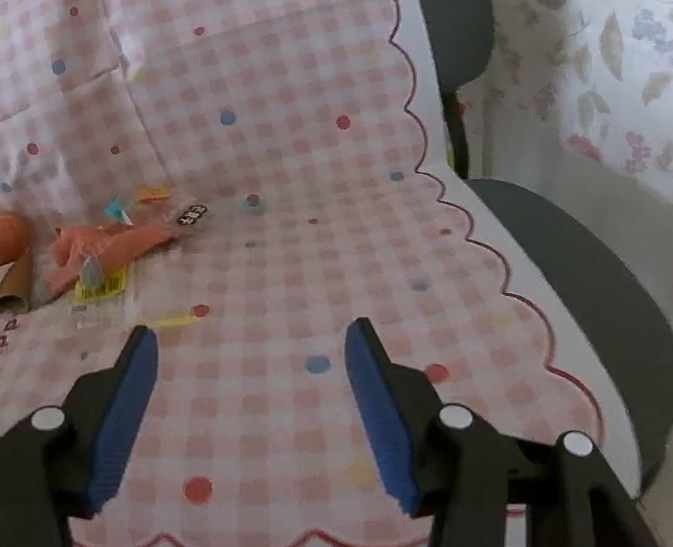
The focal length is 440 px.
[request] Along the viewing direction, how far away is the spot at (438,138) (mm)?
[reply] It's 446 mm away.
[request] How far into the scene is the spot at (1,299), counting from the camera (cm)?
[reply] It's 34.9 cm away.
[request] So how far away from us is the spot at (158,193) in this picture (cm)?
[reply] It's 41.5 cm away.
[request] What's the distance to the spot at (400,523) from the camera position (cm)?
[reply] Around 18.8 cm.
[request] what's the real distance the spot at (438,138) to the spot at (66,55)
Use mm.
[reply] Close to 396 mm.
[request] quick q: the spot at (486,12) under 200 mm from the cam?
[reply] no
